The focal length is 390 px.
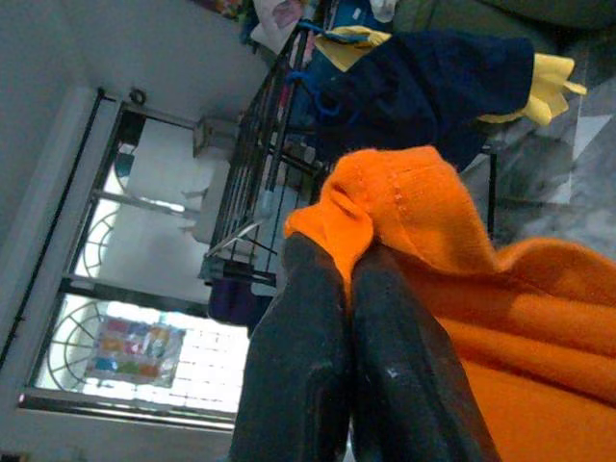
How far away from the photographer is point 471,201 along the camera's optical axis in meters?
0.079

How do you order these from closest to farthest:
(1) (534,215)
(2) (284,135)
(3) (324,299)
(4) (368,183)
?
(3) (324,299) < (4) (368,183) < (2) (284,135) < (1) (534,215)

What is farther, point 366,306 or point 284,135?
point 284,135

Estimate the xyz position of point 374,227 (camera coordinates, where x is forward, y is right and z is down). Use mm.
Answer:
(88, 14, -1)

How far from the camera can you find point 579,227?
987 millimetres

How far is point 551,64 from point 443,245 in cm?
91.9

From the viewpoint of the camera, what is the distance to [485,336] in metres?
0.093

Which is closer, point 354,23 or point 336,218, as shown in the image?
point 336,218

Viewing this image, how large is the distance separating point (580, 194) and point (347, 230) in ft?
3.799

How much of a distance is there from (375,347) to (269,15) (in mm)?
1542

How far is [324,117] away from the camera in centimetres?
90.5

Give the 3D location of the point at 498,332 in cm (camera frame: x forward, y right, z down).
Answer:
(9.3, 4.5, 2.5)

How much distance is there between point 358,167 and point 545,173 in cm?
125.3

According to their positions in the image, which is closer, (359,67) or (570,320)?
(570,320)

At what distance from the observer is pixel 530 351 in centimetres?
8.9

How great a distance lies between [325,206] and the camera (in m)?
0.091

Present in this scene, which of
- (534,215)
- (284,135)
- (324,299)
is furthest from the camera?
(534,215)

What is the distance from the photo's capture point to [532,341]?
9.0cm

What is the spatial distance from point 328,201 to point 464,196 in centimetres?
3.0

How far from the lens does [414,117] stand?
2.678 ft

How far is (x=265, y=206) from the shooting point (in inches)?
29.31

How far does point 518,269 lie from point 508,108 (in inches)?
32.67

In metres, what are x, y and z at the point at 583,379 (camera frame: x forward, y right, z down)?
(0.082, 0.057, 0.032)
